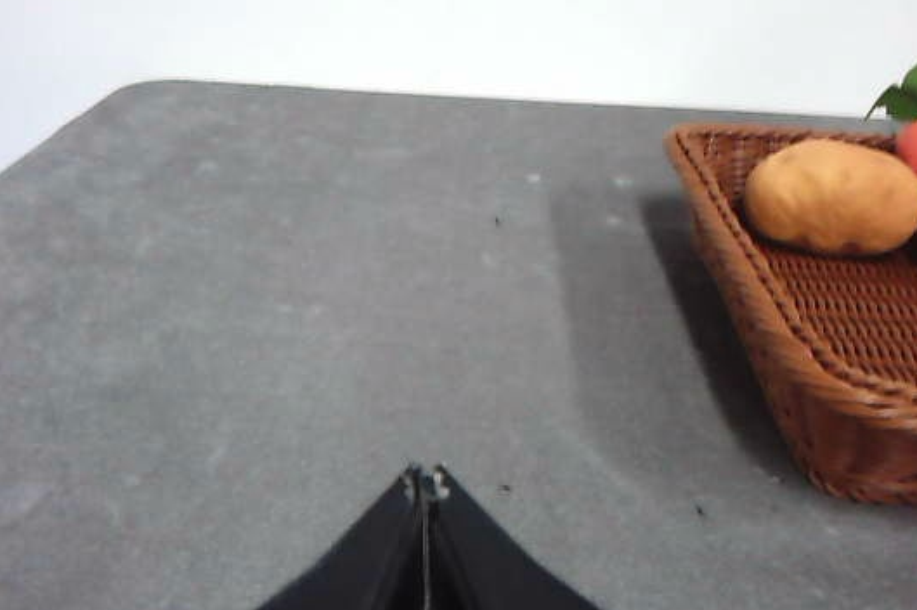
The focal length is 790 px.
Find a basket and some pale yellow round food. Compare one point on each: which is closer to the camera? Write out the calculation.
Basket: at (853, 340), depth ≈ 37.9 cm
Pale yellow round food: at (822, 194), depth ≈ 42.3 cm
Depths: 37.9 < 42.3
Closer: basket
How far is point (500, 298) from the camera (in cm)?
41.8
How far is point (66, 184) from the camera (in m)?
0.517
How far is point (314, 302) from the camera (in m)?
0.405
